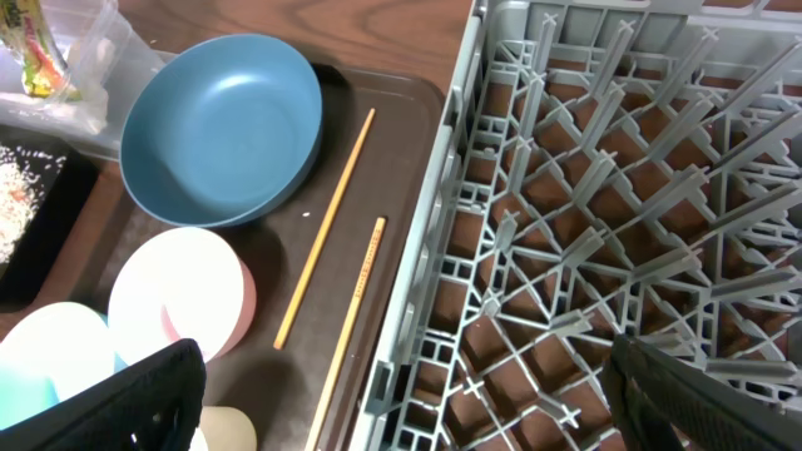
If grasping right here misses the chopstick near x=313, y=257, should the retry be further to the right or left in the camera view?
Left

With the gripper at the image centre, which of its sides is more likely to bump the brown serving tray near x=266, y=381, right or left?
Left

